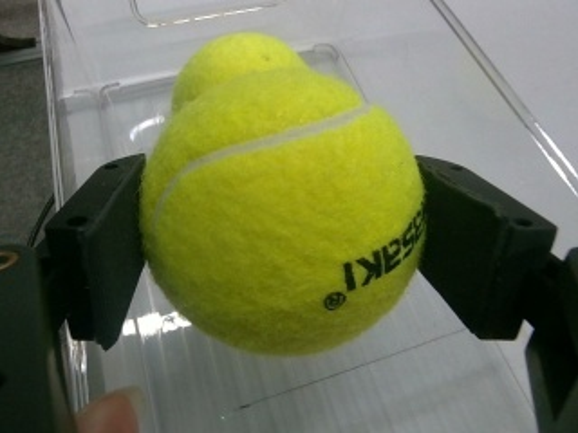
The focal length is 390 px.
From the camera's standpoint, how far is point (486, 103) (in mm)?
248

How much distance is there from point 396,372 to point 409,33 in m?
0.21

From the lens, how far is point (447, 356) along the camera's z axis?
17.8 centimetres

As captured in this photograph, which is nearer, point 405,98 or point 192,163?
point 192,163

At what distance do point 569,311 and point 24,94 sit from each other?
4.195ft

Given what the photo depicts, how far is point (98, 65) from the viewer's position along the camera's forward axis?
0.730 ft

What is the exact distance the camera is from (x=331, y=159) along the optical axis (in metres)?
0.08

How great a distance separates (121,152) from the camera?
0.20 m

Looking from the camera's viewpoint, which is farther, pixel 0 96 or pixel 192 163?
pixel 0 96

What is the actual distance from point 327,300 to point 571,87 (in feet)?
0.88

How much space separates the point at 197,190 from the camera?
80mm

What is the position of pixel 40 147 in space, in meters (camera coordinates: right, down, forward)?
(-0.643, -0.180, 0.955)

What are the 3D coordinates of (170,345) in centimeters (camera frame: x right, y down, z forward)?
(-5.1, 5.5, 16.3)

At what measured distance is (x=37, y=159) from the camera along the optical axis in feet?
3.08

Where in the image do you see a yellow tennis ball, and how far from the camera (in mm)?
[280, 202], 77 mm

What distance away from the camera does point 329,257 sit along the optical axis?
0.262 ft
